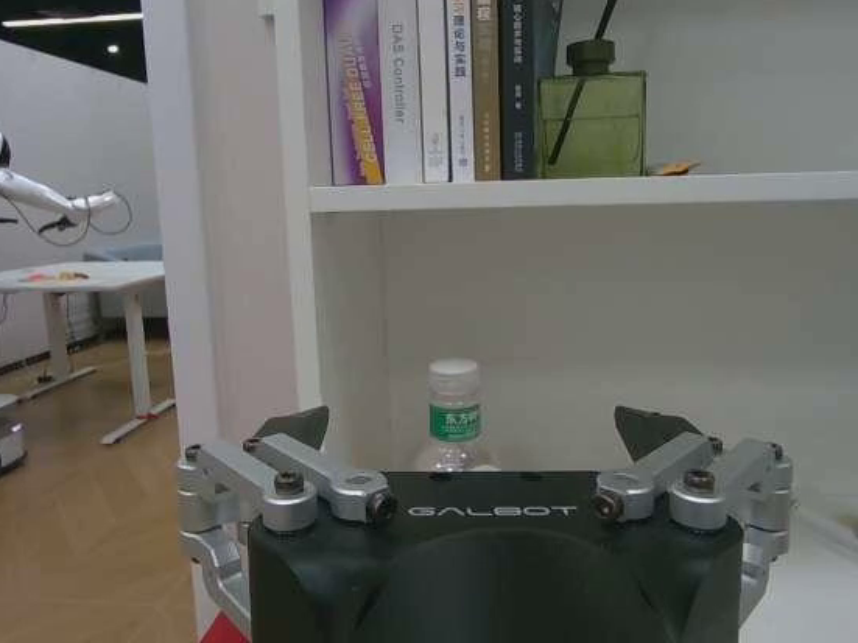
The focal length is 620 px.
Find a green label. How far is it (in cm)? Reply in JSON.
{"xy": [450, 424], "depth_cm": 47.2}
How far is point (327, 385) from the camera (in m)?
0.47
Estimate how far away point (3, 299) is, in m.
3.48
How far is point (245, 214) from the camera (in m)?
0.69
